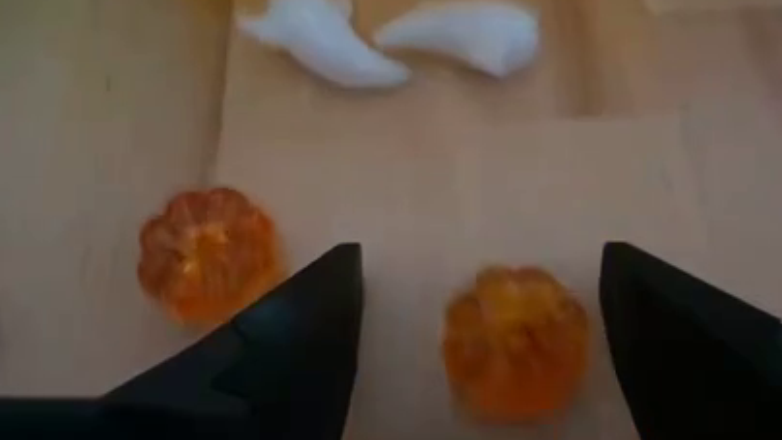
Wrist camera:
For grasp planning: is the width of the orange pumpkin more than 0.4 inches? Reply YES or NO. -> YES
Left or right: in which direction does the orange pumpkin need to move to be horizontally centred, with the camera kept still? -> left
